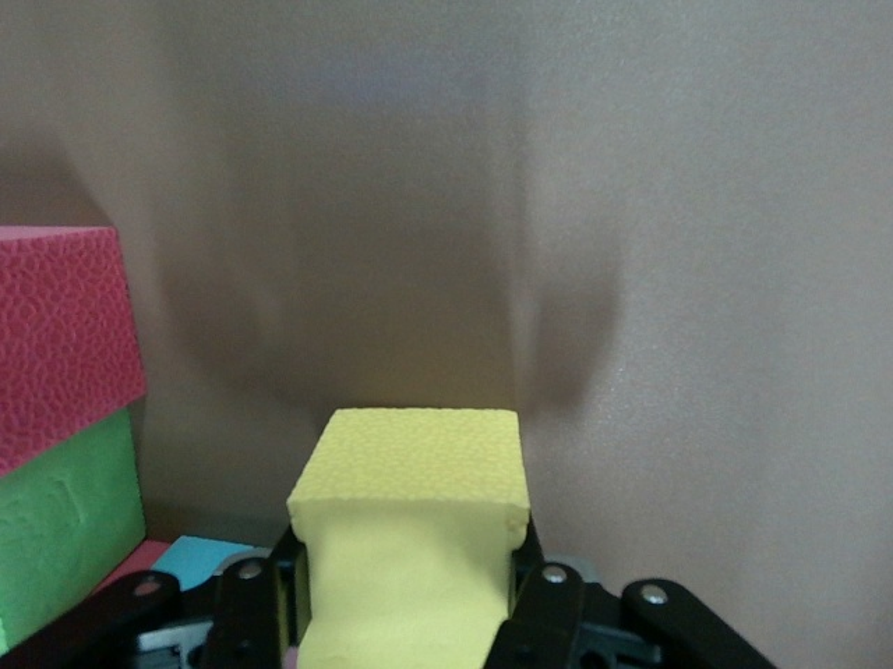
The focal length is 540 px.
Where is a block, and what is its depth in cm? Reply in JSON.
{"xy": [70, 354], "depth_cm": 15.9}
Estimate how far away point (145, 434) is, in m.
0.20
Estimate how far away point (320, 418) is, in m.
0.19
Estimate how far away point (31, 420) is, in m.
0.15
